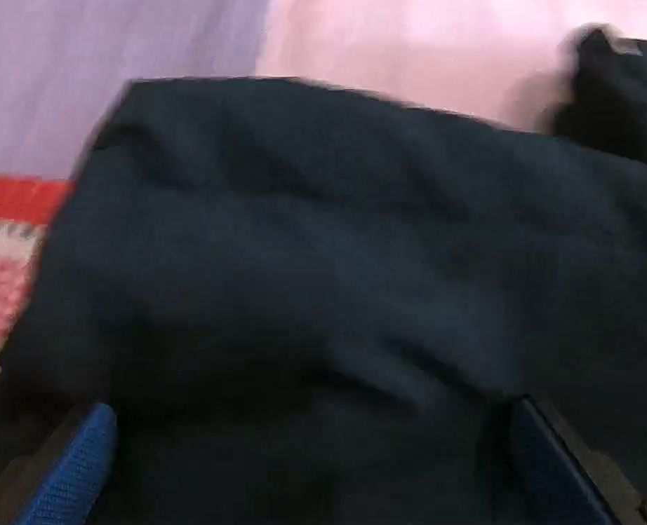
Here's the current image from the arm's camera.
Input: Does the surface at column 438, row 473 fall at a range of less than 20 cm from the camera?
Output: yes
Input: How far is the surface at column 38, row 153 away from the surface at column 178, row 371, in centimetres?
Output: My estimate is 11 cm.
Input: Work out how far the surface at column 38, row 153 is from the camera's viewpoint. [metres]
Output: It's 0.16 m away.
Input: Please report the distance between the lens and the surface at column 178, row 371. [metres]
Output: That's 0.11 m.
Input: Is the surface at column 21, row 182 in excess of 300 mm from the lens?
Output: no
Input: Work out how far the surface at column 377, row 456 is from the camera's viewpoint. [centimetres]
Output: About 10 cm.
